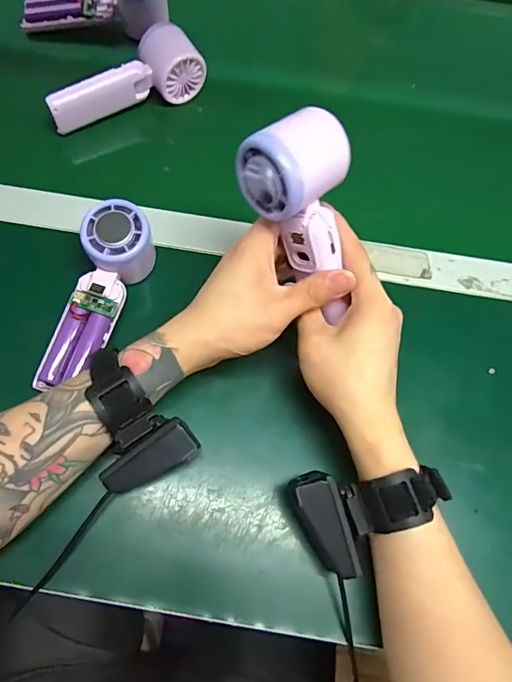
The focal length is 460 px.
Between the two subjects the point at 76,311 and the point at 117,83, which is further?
the point at 117,83

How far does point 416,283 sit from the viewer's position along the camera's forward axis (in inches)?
17.80

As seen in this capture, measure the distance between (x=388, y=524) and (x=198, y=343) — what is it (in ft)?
0.57

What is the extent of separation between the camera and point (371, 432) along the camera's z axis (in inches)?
12.42

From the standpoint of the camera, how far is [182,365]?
1.076ft

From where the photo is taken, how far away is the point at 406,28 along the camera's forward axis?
612 millimetres

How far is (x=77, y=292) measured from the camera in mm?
369

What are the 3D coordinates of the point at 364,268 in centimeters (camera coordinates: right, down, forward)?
(7.5, -5.0, 33.6)

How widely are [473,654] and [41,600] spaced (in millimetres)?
406

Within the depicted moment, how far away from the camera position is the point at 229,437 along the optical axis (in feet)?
1.22

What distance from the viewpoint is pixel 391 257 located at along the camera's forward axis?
1.509ft

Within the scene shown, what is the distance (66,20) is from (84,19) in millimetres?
21

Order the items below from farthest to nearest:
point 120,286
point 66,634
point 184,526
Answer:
point 66,634, point 120,286, point 184,526

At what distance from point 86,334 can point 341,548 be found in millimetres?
250

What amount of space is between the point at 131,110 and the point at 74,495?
0.40m

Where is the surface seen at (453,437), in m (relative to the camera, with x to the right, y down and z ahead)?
(0.163, 0.081, 0.399)

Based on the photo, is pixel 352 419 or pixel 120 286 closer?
pixel 352 419

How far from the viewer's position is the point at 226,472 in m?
0.36

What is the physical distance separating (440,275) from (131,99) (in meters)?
0.36

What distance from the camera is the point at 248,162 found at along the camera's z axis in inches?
12.15

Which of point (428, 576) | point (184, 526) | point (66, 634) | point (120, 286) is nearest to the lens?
point (428, 576)

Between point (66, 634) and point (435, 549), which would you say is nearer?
point (435, 549)

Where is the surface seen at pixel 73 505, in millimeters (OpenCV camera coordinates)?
(-134, 121, 323)
